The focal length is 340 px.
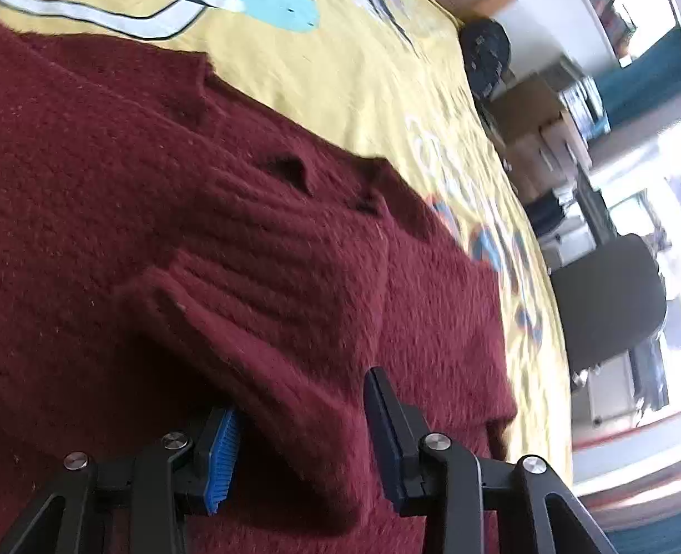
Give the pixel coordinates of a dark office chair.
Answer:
(608, 301)

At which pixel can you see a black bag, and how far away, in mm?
(485, 51), 1214 mm

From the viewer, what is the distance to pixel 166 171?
0.484 ft

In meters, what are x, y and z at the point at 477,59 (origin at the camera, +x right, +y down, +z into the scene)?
(0.648, -0.976, 1.232)

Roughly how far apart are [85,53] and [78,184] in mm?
121

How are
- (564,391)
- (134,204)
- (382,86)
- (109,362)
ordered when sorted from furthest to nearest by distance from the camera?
(564,391) → (382,86) → (134,204) → (109,362)

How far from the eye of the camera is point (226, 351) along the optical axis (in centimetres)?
10.5

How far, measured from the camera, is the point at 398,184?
29.5 centimetres

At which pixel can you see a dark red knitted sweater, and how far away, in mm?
[80,223], 118 mm

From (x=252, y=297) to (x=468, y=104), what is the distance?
43.95 inches

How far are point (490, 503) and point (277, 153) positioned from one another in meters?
0.221

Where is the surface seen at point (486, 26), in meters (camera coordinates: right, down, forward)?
(0.714, -1.152, 1.161)

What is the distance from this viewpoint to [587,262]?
39.19 inches

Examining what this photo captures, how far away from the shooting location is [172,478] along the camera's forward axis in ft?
0.194

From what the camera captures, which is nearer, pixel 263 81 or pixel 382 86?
pixel 263 81

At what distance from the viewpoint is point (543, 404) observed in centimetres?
46.3

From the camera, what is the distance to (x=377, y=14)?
734 mm

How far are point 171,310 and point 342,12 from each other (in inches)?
28.05

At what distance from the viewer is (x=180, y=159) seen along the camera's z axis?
6.00 inches

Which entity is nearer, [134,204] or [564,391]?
[134,204]
